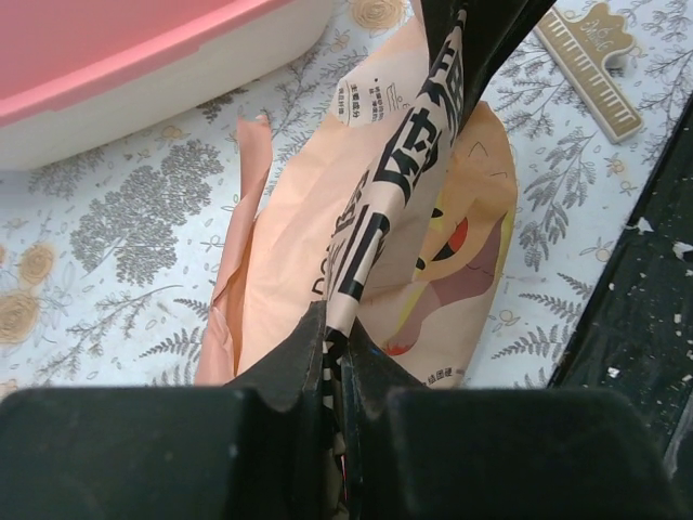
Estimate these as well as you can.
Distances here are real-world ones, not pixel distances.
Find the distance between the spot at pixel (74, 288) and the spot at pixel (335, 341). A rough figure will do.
0.28m

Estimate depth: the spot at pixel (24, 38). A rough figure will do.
0.23m

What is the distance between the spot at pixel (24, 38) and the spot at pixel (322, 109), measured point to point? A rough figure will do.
0.19m

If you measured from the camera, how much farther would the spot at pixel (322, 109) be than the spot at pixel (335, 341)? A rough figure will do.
0.23m

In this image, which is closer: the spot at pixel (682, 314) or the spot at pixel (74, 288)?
the spot at pixel (682, 314)

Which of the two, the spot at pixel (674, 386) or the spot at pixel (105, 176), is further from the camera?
the spot at pixel (105, 176)

